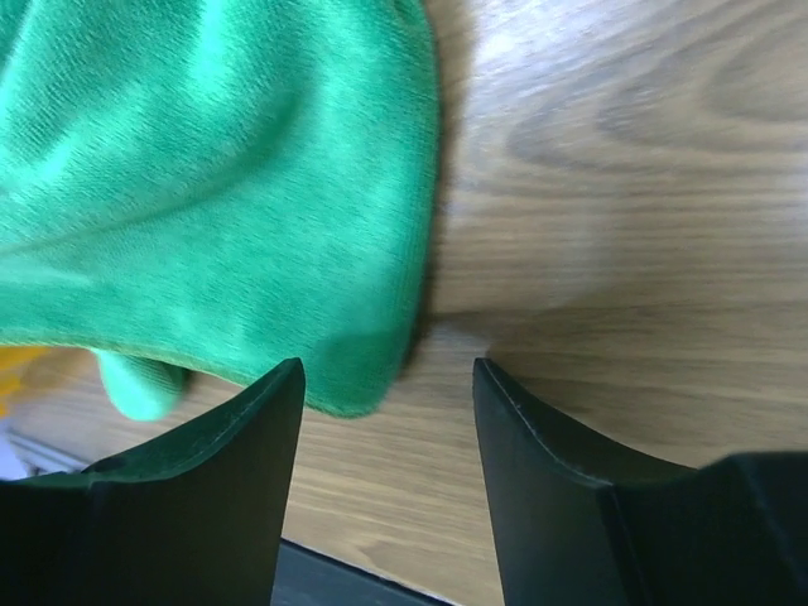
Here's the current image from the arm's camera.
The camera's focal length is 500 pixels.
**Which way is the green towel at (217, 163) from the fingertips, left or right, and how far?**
42 millimeters left.

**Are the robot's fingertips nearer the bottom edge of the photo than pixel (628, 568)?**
No.

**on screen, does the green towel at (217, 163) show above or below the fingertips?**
Above.

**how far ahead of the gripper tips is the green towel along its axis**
28 millimeters forward.

